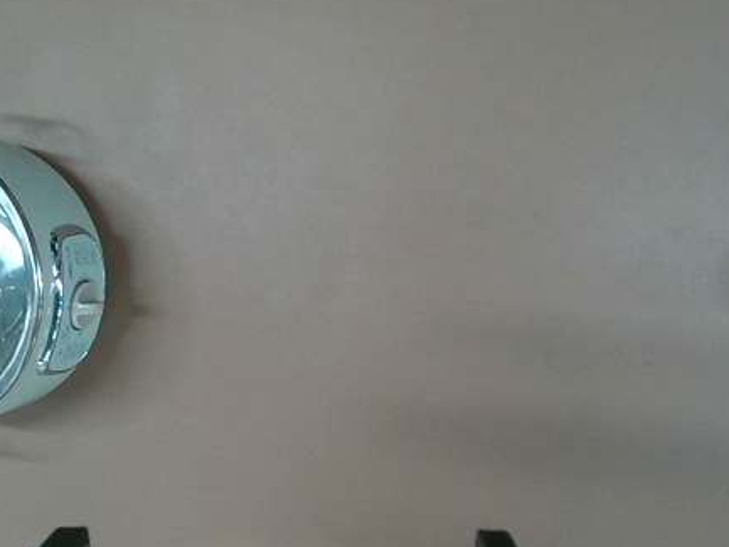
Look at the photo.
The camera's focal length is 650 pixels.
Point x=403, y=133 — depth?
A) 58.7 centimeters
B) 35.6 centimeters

A) 58.7 centimeters

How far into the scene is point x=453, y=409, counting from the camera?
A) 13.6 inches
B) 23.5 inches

B) 23.5 inches

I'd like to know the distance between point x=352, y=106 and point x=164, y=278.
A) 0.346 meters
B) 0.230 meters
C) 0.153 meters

B) 0.230 meters

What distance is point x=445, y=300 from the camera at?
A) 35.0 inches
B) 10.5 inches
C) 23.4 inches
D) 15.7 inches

C) 23.4 inches

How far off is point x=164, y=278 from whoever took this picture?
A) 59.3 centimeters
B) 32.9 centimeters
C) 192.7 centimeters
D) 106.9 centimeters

A) 59.3 centimeters

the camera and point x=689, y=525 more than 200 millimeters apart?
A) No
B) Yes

B) Yes

